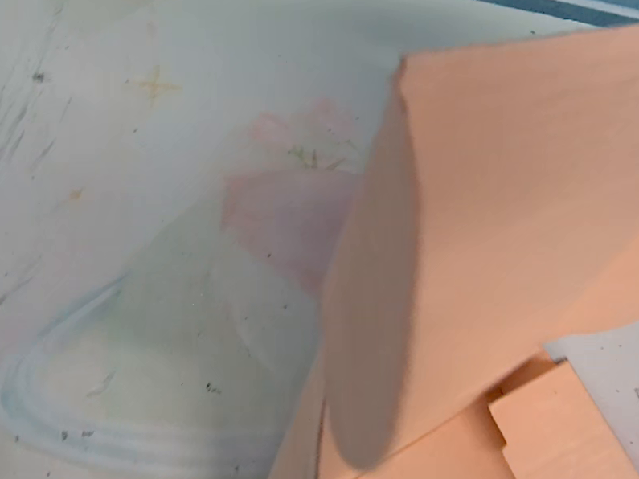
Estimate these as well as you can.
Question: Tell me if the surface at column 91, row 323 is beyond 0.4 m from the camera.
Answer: Nope

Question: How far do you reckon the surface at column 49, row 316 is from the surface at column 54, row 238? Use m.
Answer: 0.037

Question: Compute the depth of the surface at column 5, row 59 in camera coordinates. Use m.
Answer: 0.297

